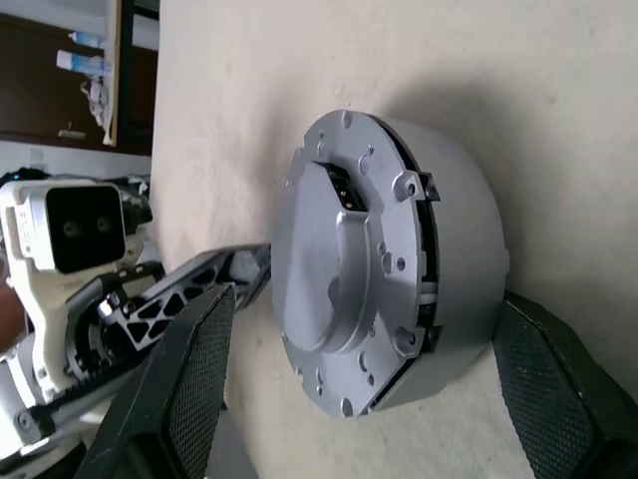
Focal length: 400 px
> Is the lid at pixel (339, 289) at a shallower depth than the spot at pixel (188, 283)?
yes
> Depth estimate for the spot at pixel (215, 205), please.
30.3 centimeters
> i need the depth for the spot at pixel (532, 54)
9.3 centimeters
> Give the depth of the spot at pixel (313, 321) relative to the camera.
10.5 centimeters
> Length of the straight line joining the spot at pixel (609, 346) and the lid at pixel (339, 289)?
5.7 centimeters
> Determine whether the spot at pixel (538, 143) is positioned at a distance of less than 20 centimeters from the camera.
yes
